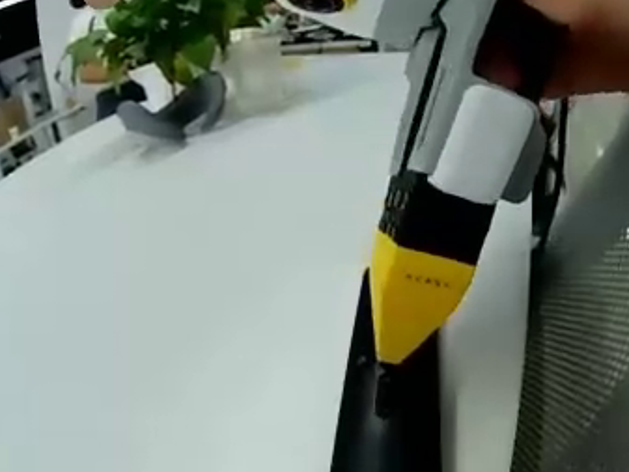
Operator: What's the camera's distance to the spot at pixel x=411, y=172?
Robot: From the lens, the spot at pixel x=411, y=172 is about 11 centimeters away.
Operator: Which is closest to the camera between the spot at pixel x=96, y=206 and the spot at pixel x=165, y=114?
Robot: Between the spot at pixel x=96, y=206 and the spot at pixel x=165, y=114, the lens is nearest to the spot at pixel x=96, y=206.
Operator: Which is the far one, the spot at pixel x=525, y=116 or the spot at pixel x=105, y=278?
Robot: Depth comparison of the spot at pixel x=525, y=116 and the spot at pixel x=105, y=278: the farther is the spot at pixel x=105, y=278.
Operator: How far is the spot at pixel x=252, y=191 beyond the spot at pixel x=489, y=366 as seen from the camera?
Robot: The extra depth of the spot at pixel x=252, y=191 over the spot at pixel x=489, y=366 is 20 centimeters.
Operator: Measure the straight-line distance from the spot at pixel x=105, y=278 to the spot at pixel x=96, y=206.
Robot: The distance from the spot at pixel x=105, y=278 to the spot at pixel x=96, y=206 is 18 centimeters.
